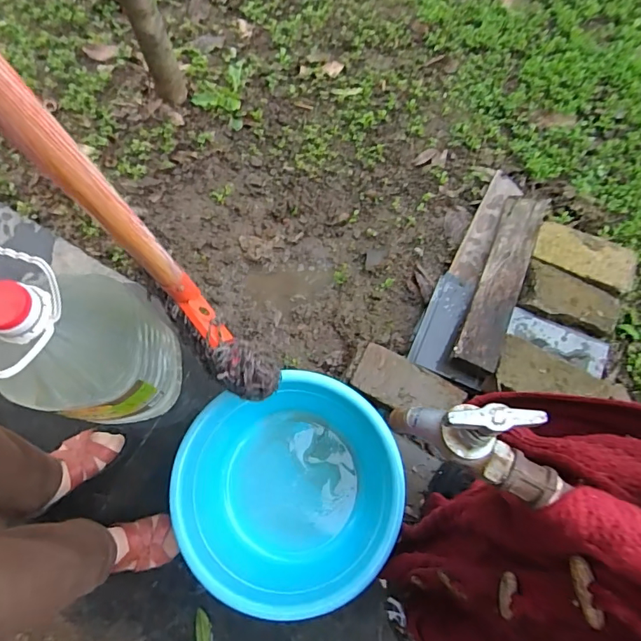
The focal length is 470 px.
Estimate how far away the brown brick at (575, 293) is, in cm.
110.2
